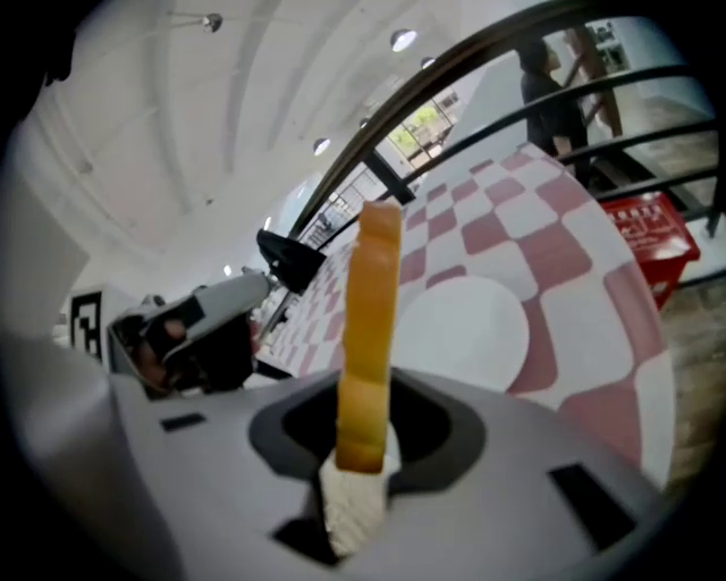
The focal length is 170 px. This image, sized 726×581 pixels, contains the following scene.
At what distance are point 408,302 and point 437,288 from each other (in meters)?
0.056

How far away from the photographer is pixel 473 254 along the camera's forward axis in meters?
0.220

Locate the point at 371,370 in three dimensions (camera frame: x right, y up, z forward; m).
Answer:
(0.002, -0.035, 0.068)

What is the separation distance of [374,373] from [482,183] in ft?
1.374

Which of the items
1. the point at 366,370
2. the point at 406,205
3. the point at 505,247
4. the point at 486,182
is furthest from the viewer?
the point at 406,205

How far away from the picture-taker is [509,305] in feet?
0.469

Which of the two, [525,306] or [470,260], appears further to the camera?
[470,260]

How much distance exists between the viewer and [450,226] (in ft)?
0.967

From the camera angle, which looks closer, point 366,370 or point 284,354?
point 366,370

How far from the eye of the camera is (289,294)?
1.427 metres

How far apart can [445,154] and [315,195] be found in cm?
60.2

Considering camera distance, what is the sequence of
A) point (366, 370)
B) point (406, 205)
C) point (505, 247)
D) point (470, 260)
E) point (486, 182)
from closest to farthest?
point (366, 370)
point (505, 247)
point (470, 260)
point (486, 182)
point (406, 205)

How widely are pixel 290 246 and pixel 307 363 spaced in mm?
709

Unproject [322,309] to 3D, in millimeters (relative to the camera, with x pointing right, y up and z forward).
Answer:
(-140, -70, 530)

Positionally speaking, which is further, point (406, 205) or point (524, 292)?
point (406, 205)

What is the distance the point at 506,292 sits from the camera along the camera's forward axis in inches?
5.99

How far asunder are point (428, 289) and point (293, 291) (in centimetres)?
105.7

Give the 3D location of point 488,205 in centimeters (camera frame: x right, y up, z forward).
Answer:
(21.3, 14.3, 24.6)

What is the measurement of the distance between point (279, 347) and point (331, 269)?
404 mm

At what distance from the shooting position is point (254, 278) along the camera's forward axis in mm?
136

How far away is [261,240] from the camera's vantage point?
861 millimetres

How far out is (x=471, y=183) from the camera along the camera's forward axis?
323 millimetres

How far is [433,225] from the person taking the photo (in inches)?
13.45
